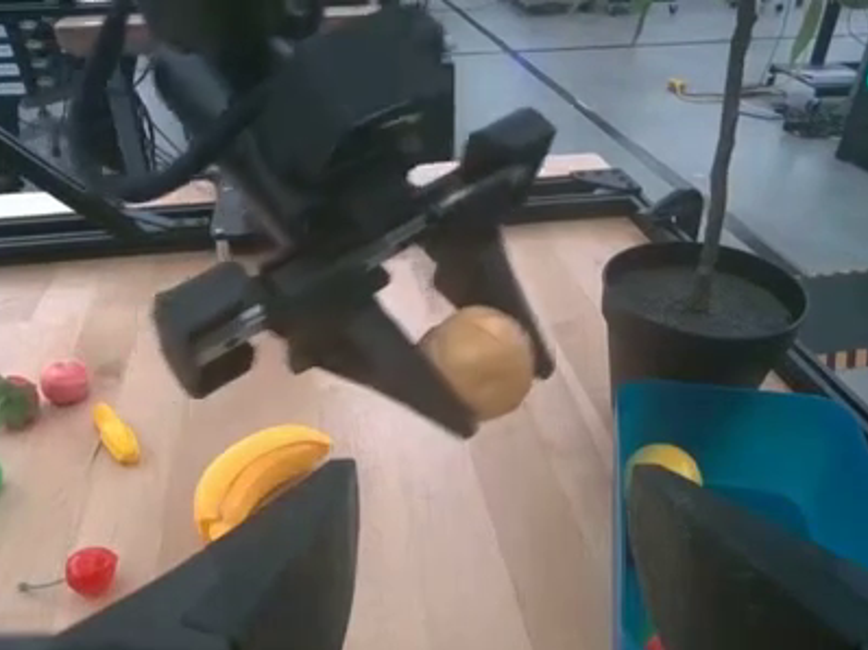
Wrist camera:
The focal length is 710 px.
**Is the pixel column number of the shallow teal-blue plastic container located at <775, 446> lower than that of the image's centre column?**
no

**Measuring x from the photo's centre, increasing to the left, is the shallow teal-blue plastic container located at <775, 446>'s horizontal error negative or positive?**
negative

